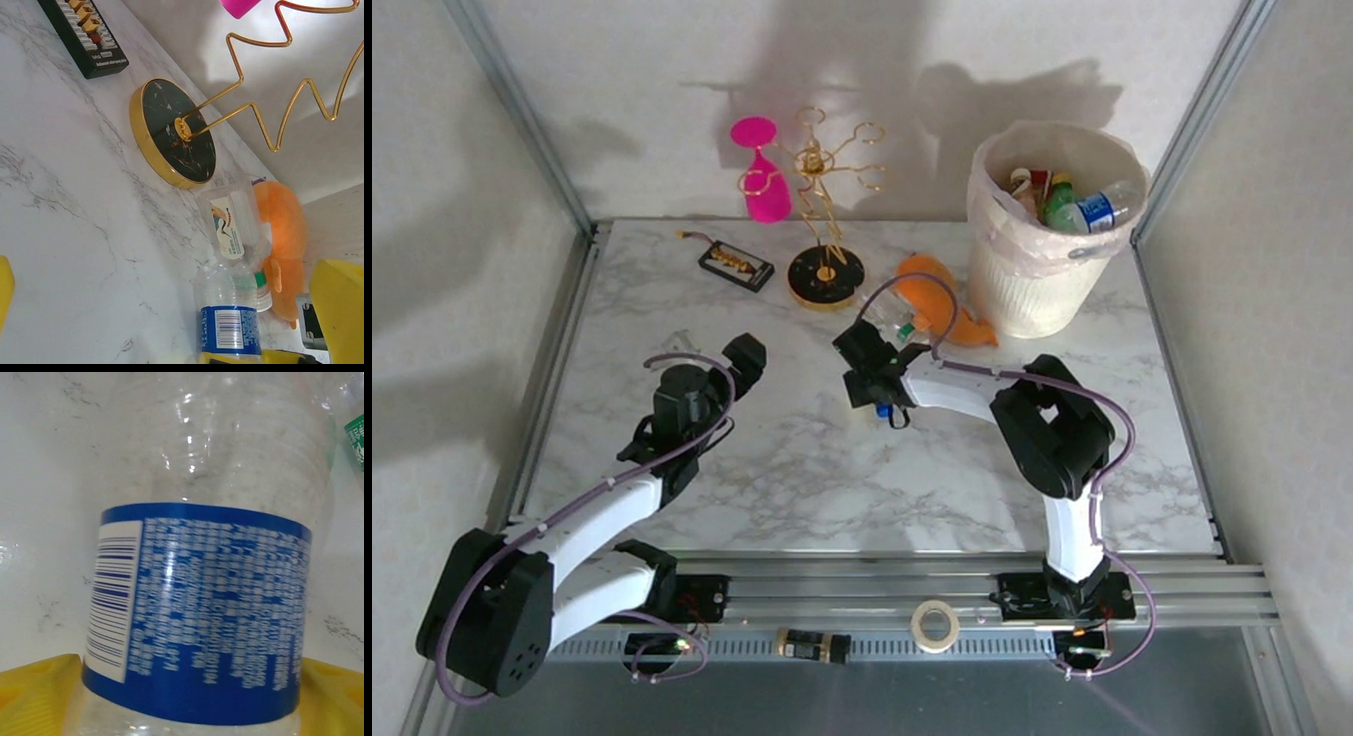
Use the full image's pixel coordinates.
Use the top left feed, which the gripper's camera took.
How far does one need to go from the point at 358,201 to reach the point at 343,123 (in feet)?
0.565

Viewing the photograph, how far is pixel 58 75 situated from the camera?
0.282m

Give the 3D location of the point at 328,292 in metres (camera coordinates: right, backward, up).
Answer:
(0.043, -0.091, -0.033)

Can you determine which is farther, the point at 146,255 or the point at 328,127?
the point at 328,127

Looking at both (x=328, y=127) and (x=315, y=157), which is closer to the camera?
(x=328, y=127)

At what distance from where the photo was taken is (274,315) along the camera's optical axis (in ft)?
1.501

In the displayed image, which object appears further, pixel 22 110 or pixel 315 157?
pixel 315 157

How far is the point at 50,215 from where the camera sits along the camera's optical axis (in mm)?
226

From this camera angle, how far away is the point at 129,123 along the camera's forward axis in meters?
0.346

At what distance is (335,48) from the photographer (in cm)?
47.0

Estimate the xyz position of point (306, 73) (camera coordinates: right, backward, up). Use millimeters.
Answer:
(206, -507, 180)

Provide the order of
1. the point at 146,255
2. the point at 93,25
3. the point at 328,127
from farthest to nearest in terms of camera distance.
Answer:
1. the point at 328,127
2. the point at 93,25
3. the point at 146,255

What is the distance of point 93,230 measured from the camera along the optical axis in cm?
25.3

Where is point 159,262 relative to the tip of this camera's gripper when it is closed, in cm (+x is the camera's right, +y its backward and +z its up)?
(-1.7, -20.8, -5.3)

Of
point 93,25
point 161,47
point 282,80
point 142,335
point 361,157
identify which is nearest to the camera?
point 142,335

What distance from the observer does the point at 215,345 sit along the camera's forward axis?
285 millimetres

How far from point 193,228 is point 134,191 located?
99 mm

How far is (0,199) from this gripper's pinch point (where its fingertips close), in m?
0.161

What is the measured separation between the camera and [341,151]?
633mm

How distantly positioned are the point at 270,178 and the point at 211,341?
17.43 inches

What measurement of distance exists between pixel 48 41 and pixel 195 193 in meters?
0.248

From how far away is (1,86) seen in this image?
22.8cm

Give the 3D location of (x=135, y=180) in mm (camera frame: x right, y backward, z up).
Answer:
(-51, -319, 1)

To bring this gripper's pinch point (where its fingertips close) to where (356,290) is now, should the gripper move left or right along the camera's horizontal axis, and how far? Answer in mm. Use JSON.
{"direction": "right", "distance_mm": 52}

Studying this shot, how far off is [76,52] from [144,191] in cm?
16.4

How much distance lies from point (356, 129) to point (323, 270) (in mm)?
582

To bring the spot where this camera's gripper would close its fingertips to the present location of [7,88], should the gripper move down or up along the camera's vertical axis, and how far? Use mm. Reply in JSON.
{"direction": "up", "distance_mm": 106}
